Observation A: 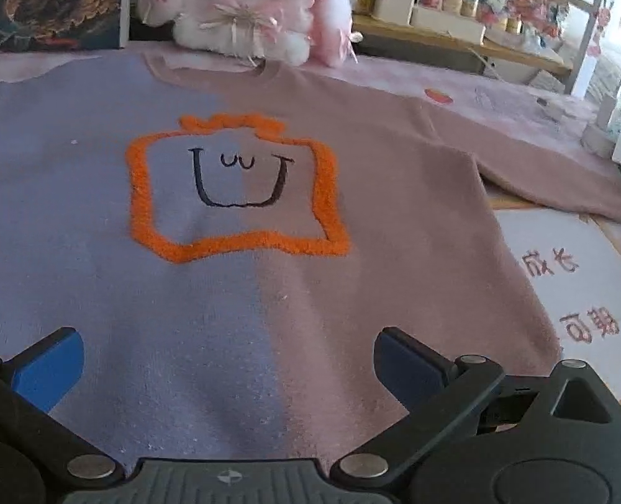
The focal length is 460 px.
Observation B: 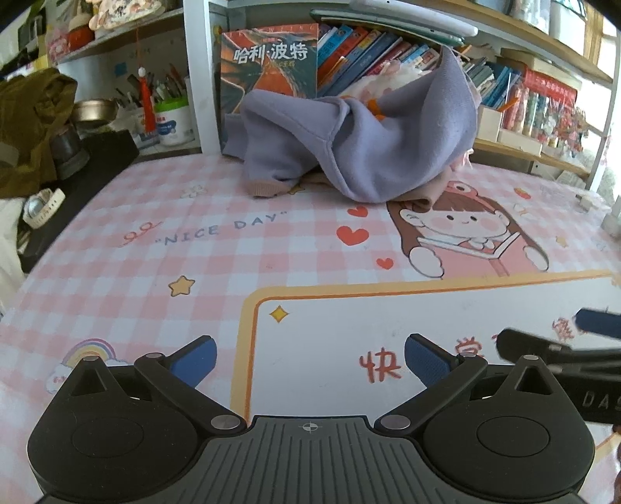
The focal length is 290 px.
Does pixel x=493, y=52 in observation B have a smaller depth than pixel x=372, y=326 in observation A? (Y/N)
N
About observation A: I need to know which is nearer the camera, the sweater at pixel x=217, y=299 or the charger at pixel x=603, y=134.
the sweater
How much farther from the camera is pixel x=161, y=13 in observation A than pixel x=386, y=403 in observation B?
29.0 cm
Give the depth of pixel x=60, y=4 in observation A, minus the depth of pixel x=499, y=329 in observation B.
20.2 cm
